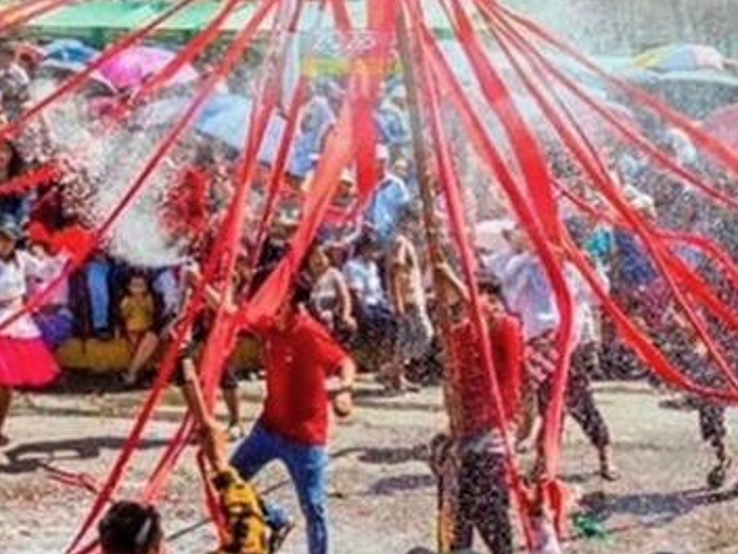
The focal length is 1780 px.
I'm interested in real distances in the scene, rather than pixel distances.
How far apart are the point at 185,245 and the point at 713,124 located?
4.80m

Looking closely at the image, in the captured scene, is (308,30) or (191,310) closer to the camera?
(191,310)

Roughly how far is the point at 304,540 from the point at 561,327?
12.5 feet

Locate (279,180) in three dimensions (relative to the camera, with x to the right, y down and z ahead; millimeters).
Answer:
(-266, -285, 5265)

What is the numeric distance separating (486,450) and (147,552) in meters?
2.67

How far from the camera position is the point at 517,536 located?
7.92 m

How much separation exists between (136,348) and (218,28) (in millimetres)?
6600

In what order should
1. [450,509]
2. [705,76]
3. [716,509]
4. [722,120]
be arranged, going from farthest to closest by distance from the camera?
[705,76], [722,120], [716,509], [450,509]

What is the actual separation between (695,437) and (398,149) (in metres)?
4.02

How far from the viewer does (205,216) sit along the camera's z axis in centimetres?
1134

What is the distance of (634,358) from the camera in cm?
1212

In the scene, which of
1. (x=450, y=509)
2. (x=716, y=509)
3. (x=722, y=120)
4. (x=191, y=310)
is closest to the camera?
(x=191, y=310)

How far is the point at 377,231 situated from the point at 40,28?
20114mm

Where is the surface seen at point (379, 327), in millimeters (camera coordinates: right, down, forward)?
(70, 336, 11941)

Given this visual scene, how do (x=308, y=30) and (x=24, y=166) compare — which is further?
(x=24, y=166)

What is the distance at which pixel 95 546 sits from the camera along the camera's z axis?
4666 mm

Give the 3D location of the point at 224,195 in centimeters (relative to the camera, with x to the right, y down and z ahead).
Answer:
(-94, -53, 1161)

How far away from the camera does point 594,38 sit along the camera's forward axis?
24468 mm

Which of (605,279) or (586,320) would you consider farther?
(605,279)

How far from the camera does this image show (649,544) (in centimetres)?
822

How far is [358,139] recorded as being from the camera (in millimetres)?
5584

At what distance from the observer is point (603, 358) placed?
40.2ft

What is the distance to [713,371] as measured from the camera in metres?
10.0
